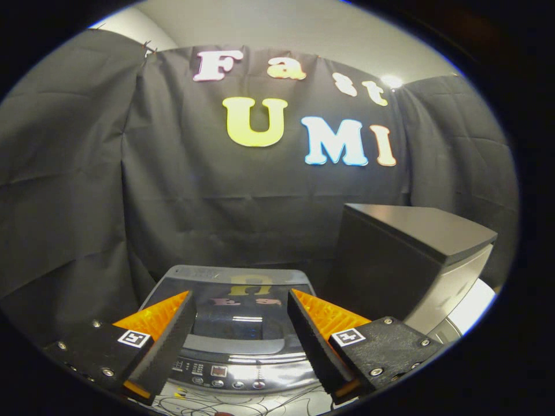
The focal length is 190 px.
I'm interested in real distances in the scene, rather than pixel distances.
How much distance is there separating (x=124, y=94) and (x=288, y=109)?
83.6cm

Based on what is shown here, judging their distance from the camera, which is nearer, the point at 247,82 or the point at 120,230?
the point at 120,230

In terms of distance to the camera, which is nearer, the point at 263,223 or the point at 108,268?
the point at 108,268

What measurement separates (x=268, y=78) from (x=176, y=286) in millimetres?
1170

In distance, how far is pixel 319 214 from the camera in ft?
3.154

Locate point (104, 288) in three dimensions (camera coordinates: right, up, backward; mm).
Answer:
(-647, -355, -426)

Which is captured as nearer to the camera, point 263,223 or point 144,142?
point 144,142

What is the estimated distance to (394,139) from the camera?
102.3 cm

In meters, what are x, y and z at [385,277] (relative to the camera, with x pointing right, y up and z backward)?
(0.190, -0.127, -0.262)

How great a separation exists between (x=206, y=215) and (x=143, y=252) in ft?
1.197

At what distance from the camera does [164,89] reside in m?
0.624

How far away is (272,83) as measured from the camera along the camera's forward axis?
32.78 inches

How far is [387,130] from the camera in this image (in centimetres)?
100.3

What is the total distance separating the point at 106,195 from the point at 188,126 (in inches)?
19.69

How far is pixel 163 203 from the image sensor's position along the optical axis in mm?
710

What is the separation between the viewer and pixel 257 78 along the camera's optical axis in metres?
0.810

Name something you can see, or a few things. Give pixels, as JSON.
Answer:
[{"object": "bench", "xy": [210, 401]}]

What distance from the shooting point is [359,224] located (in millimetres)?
376
